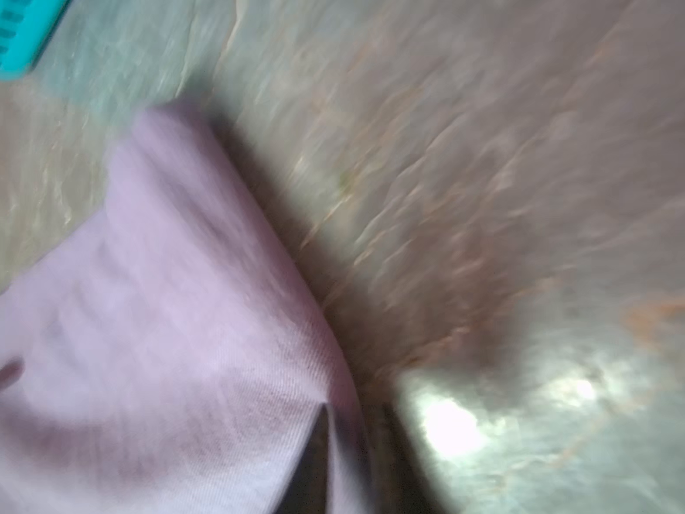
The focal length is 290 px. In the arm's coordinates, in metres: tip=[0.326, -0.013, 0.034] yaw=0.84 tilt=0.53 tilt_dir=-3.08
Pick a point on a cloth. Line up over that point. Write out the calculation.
Cloth: at (137, 384)
Spot straight below the gripper: (374, 385)
Error right in the picture: about -0.106 m
Error up in the picture: about -0.009 m
Picture right, in the arm's axes = (cos(yaw), sin(yaw)) = (cos(0.84), sin(0.84)) = (0.667, 0.745)
Picture up, in the arm's axes = (-sin(yaw), cos(yaw)) = (-0.745, 0.667)
Move = error right * picture right + error up * picture up = -0.106 * (0.667, 0.745) + (-0.009) * (-0.745, 0.667) = (-0.064, -0.085) m
Goal = tip + move = (0.326, -0.013) + (-0.064, -0.085) = (0.262, -0.098) m
Distance to move = sqrt((-0.064)^2 + (-0.085)^2) = 0.106 m
Lined up already (within 0.02 m)? 0.106 >= 0.02, so no
